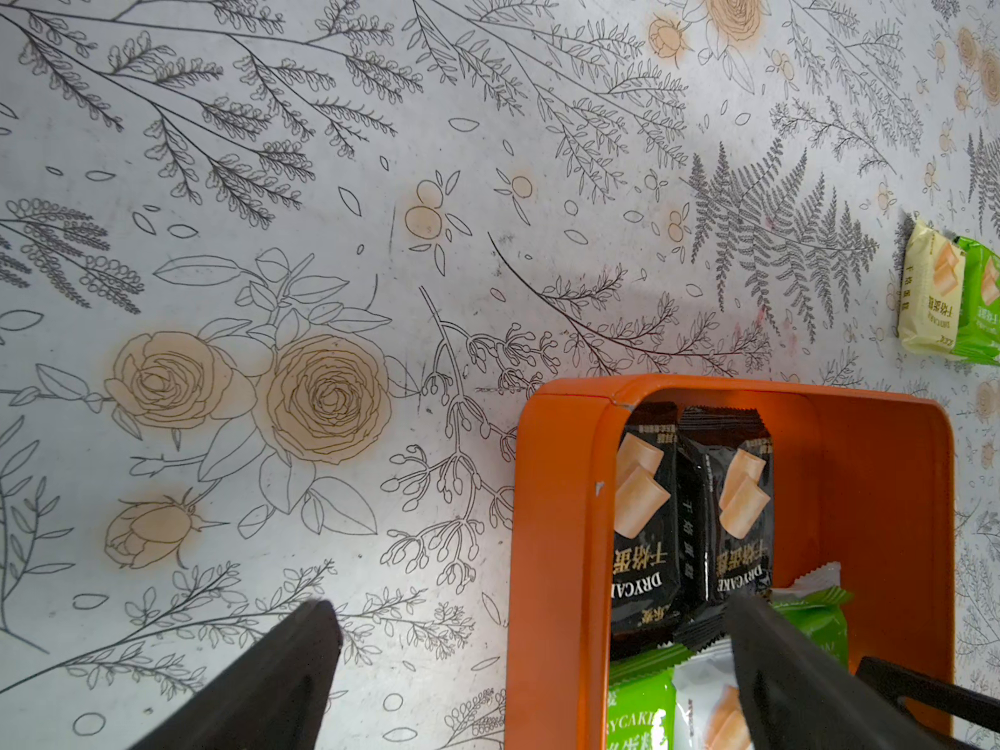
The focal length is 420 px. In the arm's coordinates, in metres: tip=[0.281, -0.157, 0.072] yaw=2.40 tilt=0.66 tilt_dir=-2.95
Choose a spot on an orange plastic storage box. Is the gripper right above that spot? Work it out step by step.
Orange plastic storage box: at (878, 493)
Going straight down, the gripper lands at: (447, 533)
Error right in the picture ≈ 0.214 m
Error up in the picture ≈ 0.001 m
Picture right, in the arm's axes = (cos(yaw), sin(yaw)) = (cos(2.40), sin(2.40)) = (-0.737, 0.675)
Picture up, in the arm's axes = (-sin(yaw), cos(yaw)) = (-0.675, -0.737)
Move = error right × picture right + error up × picture up = 0.214 × (-0.737, 0.675) + 0.001 × (-0.675, -0.737) = (-0.158, 0.144) m
New position = tip + move = (0.281, -0.157) + (-0.158, 0.144) = (0.123, -0.013) m
Length of the move = √((-0.158)² + 0.144²) = 0.214 m
Lined up (within 0.02 m)? 0.214 ≥ 0.02, so no
